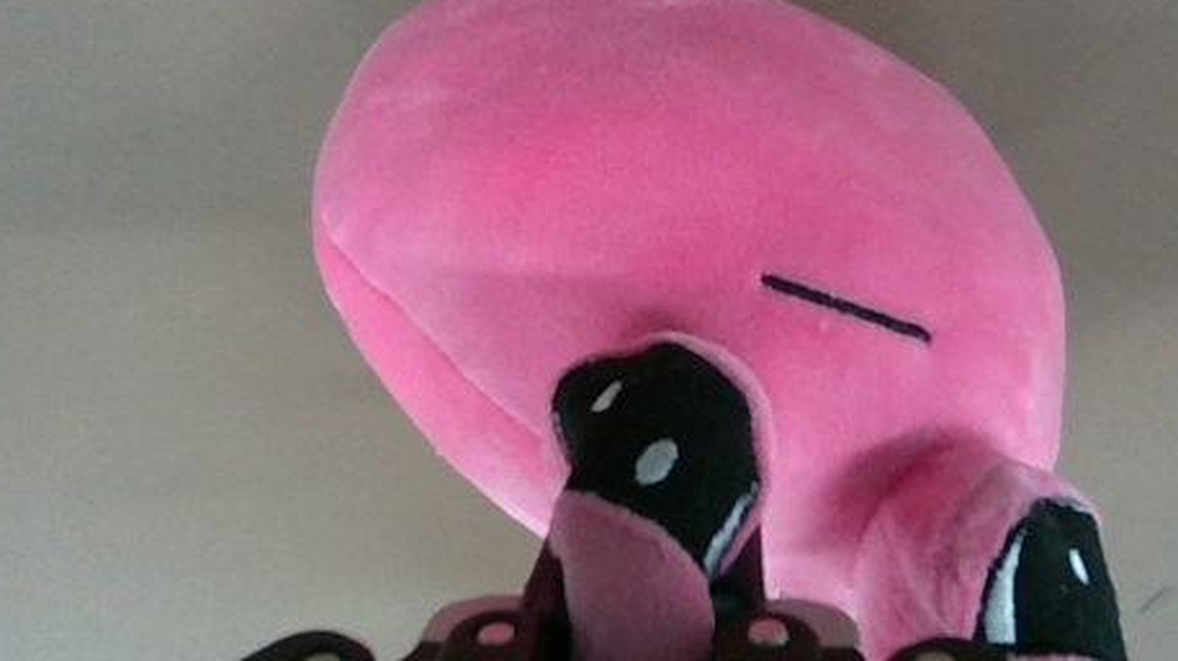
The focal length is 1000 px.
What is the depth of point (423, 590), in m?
0.408
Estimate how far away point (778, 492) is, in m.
0.172
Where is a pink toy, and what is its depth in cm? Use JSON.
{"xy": [695, 273], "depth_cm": 17.1}
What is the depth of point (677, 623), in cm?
12.2
